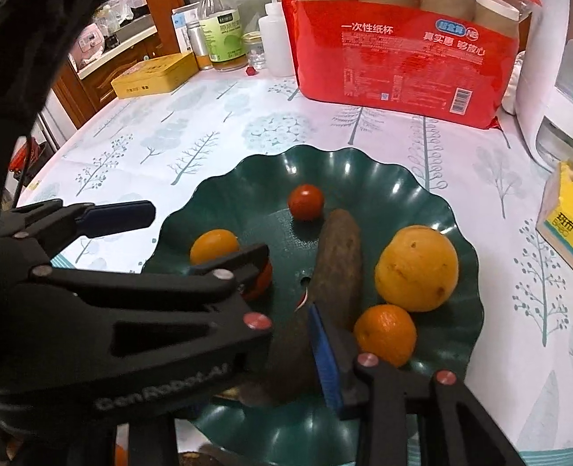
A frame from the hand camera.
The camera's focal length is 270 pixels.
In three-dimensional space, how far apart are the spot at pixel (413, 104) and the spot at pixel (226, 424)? About 368 mm, straight-line.
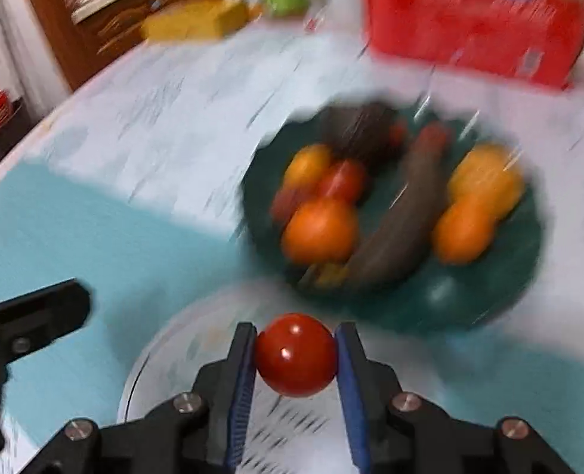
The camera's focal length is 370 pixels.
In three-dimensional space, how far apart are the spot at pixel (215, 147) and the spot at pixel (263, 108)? About 77 mm, straight-line.
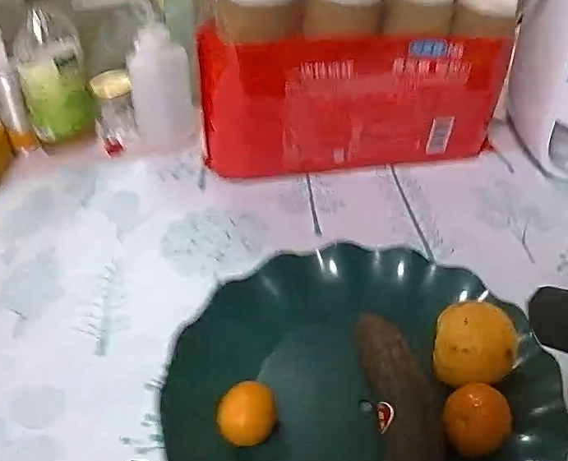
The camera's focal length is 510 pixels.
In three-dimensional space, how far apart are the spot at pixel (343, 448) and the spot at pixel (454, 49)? About 331 mm, straight-line.
